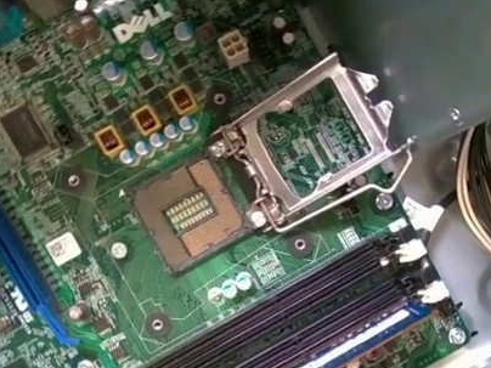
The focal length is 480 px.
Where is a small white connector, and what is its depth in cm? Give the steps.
Location: (233, 46)
Opposite edges: (227, 33), (242, 63)
Span in pixels = √((242 - 227)² + (63 - 33)²) = 34 px
Actual span ≈ 1.4 cm
Distance = focal length × actual span / span in pixels = 480 × 1.4 / 34 = 19.8 cm
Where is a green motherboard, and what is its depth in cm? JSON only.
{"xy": [85, 119], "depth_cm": 21.3}
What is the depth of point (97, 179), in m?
0.214
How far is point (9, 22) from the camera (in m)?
0.200
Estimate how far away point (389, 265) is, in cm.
21.4
